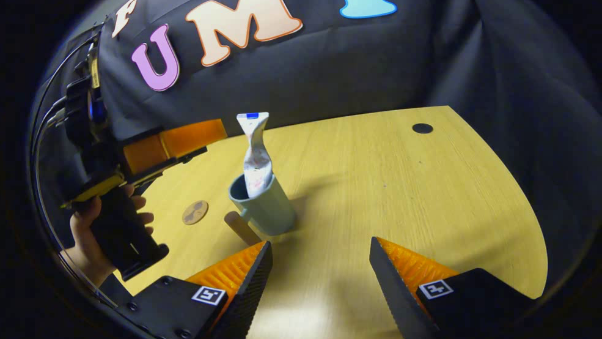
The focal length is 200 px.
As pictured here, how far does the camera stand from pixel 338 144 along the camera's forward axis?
0.473m

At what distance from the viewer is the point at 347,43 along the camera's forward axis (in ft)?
1.397

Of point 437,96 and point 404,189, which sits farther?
point 437,96

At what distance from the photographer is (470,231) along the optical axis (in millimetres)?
185

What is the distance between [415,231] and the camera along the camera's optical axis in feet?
0.747

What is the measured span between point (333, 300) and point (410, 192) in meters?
0.223

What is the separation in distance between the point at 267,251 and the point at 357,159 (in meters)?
0.317

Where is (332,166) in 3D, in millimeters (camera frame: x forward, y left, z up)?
(409, -67, 6)

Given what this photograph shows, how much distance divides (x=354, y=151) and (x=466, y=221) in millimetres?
292

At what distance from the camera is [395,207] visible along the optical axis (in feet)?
0.903

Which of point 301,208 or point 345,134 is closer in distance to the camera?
point 301,208

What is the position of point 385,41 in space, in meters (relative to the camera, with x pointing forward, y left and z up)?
(0.395, -0.226, 0.400)

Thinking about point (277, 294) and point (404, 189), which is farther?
point (404, 189)

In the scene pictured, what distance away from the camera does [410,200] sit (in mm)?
274

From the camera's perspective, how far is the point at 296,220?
0.319m

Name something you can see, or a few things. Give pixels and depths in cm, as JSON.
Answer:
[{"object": "cup", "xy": [267, 208], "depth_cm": 27.5}, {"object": "desktop", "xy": [416, 193], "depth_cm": 28.1}]

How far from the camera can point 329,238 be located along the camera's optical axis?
0.271 meters

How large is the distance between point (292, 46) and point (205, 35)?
0.317 m
